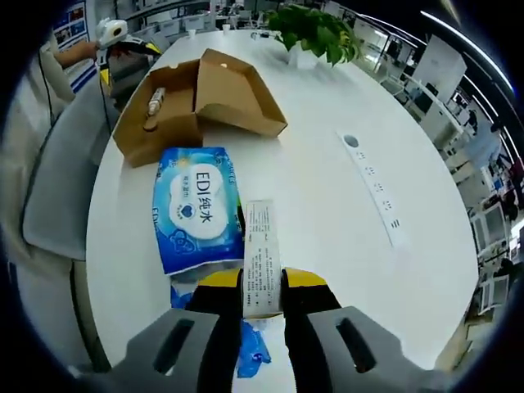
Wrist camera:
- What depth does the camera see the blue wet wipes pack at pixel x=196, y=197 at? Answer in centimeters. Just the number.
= 20.9
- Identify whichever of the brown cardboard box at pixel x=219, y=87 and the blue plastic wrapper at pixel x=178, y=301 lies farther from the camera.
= brown cardboard box
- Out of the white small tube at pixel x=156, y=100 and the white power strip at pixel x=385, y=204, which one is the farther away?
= white small tube
